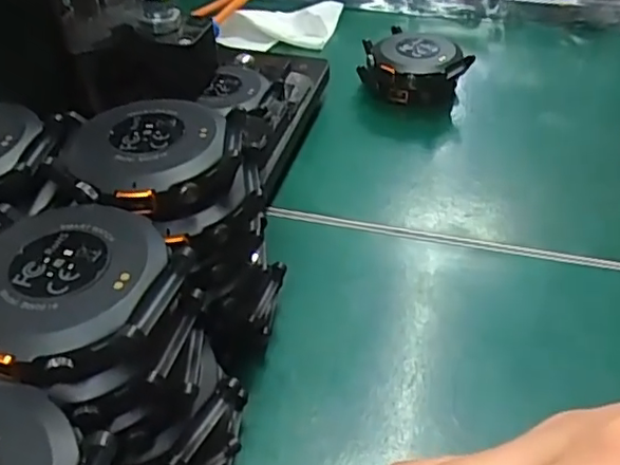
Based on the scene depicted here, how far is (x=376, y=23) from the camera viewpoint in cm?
44.3

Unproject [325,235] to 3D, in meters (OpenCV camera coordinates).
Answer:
(0.007, 0.001, 0.272)

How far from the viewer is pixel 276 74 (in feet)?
1.03

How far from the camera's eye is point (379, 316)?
0.785 feet

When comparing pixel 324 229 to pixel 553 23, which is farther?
pixel 553 23

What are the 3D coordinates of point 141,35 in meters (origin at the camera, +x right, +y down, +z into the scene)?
(-0.074, -0.087, 0.280)

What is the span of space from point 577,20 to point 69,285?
394 mm

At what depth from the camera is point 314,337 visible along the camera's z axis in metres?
0.23

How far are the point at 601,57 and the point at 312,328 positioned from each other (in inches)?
11.74

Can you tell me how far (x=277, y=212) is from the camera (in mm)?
279

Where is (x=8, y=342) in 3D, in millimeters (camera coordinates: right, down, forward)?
(-62, 23, 132)

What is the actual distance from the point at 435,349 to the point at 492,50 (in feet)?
0.93

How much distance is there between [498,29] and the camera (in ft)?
1.44

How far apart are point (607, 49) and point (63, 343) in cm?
40.4

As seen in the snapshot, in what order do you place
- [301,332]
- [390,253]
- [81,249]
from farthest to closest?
[390,253] > [301,332] > [81,249]

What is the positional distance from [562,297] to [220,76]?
180mm

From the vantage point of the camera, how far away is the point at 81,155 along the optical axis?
180mm

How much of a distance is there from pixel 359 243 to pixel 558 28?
25.8 cm

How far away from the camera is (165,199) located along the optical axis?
0.17m

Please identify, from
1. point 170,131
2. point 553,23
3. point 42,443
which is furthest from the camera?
point 553,23

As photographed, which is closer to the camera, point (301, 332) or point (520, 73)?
point (301, 332)

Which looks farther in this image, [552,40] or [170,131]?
[552,40]

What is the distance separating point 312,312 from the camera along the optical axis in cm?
24.3
